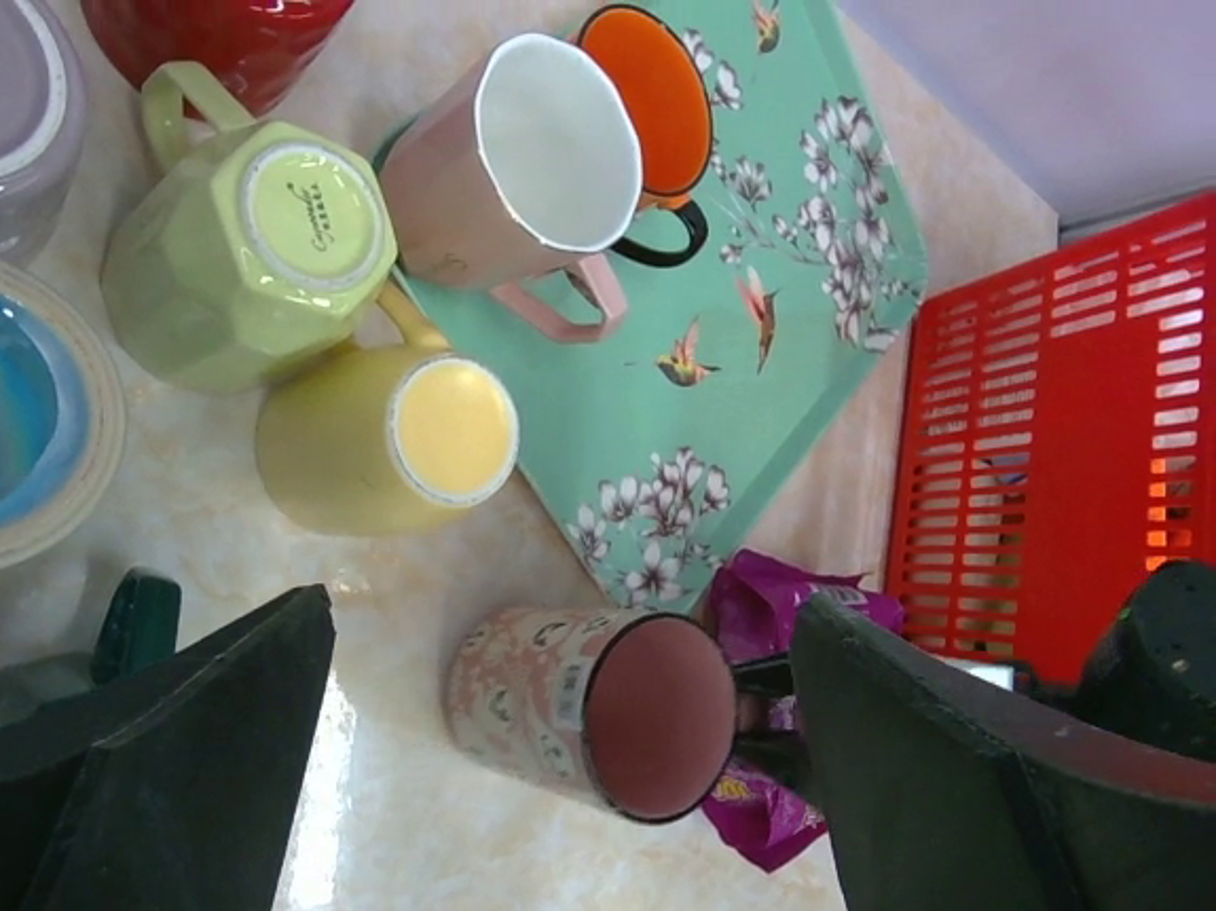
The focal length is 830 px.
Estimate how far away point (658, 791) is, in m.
0.342
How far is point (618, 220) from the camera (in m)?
0.339
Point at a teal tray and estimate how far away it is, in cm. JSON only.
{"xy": [654, 474], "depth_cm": 50.1}
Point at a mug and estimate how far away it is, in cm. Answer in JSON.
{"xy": [470, 222], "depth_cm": 32.2}
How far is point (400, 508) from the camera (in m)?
0.303
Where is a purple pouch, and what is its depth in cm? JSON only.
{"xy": [766, 823], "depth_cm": 47.5}
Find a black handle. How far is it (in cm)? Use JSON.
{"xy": [658, 258], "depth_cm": 44.6}
